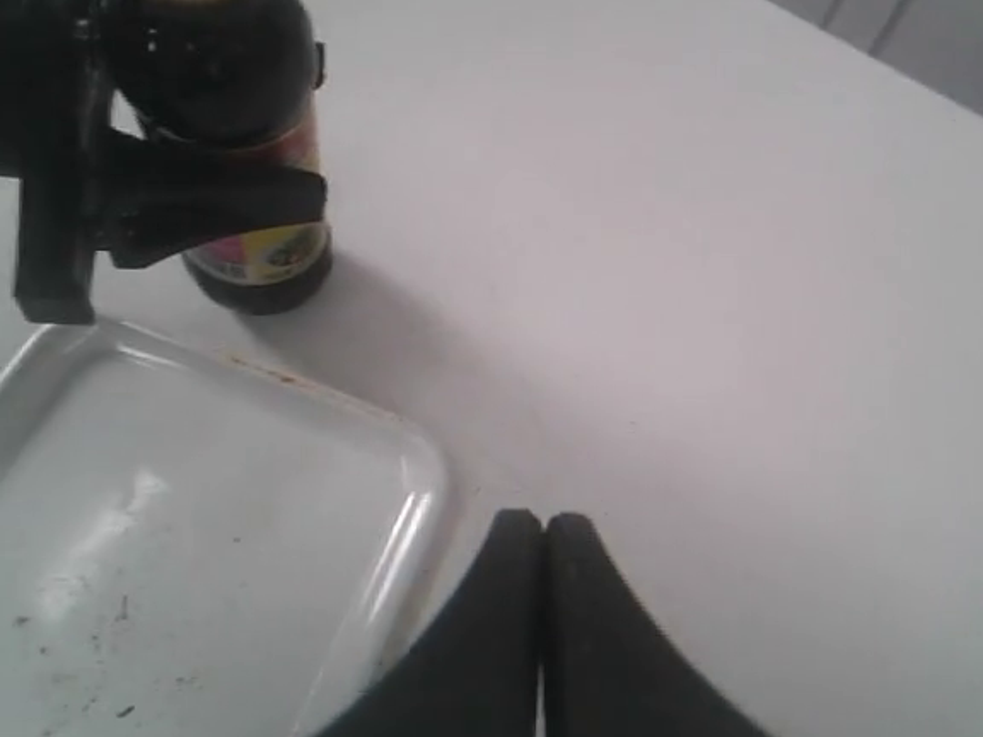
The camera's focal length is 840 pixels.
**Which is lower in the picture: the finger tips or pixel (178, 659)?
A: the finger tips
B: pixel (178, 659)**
B: pixel (178, 659)

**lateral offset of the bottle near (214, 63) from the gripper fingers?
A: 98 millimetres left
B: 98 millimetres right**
A: 98 millimetres left

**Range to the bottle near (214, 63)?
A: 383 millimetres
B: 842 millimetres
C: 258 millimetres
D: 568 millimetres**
C: 258 millimetres

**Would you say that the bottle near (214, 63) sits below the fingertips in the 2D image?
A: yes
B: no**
B: no

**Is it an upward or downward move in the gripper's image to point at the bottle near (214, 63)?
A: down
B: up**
B: up

